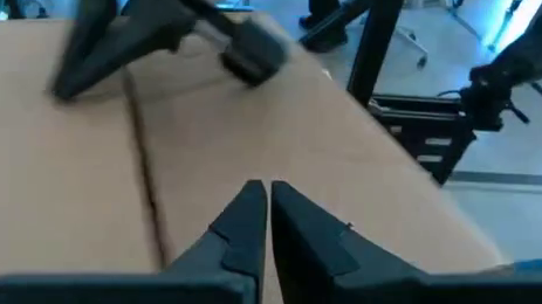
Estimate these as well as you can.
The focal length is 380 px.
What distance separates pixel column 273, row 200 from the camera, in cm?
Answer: 9.5 centimeters.
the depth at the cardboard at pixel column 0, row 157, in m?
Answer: 0.180 meters.
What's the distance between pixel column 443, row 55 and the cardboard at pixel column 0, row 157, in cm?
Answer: 295.4 centimeters.
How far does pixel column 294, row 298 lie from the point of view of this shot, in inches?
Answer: 3.2 inches.
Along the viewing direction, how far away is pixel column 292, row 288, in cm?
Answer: 8.3 centimeters.
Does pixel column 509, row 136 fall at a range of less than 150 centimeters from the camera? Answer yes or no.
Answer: No.
